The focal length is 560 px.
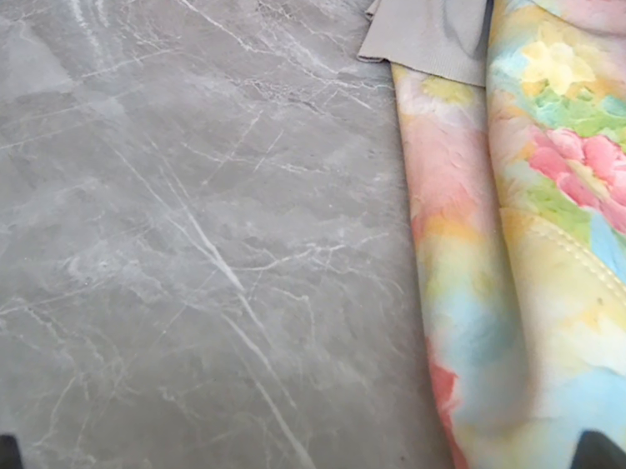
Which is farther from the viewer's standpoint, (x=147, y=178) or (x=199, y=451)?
(x=147, y=178)

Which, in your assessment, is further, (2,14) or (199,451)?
(2,14)

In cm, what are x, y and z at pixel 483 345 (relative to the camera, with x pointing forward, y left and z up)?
(16.0, -4.6, -2.7)

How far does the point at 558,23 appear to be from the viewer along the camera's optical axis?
0.702 ft

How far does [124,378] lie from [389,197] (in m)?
0.11

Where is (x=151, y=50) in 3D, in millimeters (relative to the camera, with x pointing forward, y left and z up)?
(280, 85, 91)

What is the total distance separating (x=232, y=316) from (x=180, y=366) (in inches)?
0.89

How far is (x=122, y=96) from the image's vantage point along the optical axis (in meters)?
0.26

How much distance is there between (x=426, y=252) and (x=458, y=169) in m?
0.04

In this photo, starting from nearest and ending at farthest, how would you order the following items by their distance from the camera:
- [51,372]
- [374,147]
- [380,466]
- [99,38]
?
1. [380,466]
2. [51,372]
3. [374,147]
4. [99,38]

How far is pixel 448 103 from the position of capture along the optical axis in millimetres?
227

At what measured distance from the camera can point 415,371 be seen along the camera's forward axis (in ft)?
0.61

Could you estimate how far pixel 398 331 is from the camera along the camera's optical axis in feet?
0.63

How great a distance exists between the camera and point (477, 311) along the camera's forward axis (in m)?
0.17

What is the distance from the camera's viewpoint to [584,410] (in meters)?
0.14

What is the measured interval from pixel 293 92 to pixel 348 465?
14.9 centimetres

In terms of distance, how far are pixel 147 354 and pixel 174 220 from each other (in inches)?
2.00

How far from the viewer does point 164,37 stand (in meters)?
0.28

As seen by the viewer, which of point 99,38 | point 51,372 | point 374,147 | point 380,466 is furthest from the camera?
point 99,38

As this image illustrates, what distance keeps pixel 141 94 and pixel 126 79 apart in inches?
0.59

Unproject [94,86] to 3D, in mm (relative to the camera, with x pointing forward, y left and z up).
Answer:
(268, 109, 70)

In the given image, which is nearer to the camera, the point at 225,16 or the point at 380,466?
the point at 380,466

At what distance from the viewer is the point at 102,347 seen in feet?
0.65
